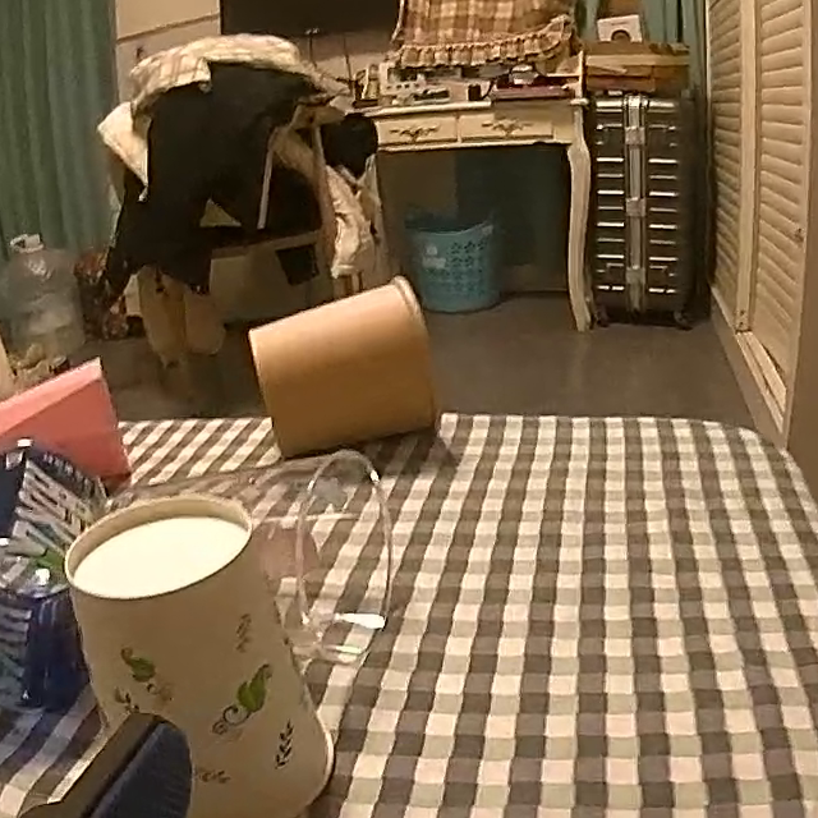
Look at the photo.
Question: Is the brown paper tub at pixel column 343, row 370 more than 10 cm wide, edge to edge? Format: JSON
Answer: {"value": false}

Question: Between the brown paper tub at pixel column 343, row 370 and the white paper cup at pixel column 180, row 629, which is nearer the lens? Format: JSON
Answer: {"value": "white paper cup"}

